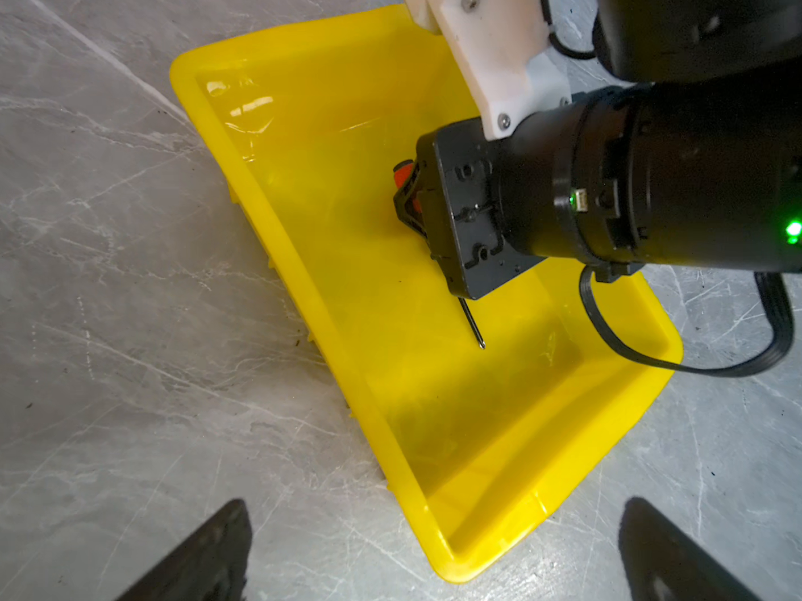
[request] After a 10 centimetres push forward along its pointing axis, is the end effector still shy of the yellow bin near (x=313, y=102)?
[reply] Yes
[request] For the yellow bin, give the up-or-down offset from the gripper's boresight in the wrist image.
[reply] Up by 8.5 centimetres
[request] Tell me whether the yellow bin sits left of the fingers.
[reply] Yes
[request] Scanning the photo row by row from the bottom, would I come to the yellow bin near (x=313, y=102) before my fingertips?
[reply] No
